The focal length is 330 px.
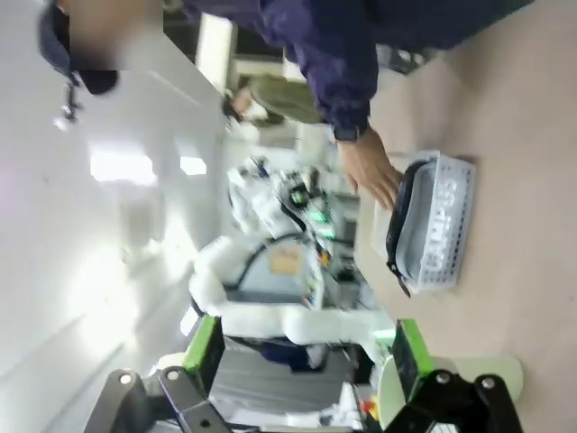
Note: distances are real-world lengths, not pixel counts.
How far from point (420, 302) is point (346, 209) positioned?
207.6 centimetres

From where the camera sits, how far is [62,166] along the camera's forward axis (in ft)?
5.881

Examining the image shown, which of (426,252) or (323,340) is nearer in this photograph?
(426,252)

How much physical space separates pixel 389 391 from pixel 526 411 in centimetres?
16.9

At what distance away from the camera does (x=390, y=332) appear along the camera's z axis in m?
0.988

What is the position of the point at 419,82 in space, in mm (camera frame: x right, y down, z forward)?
(295, -318, 649)

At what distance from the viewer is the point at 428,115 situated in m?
0.612

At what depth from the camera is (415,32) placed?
0.462 m

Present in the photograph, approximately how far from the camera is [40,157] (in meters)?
1.551

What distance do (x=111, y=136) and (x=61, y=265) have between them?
1.151m

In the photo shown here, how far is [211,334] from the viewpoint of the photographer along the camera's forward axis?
130 mm

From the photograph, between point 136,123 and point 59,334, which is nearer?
point 59,334

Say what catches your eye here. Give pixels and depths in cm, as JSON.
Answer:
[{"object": "basket", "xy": [446, 221], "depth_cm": 45.2}]

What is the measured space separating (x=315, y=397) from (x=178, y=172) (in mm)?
3195

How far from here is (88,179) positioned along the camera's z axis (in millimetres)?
2111

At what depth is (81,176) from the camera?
201.8cm

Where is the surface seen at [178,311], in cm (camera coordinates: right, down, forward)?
(-144.0, 114.8, 396.1)

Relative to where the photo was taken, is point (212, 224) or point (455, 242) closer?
point (455, 242)
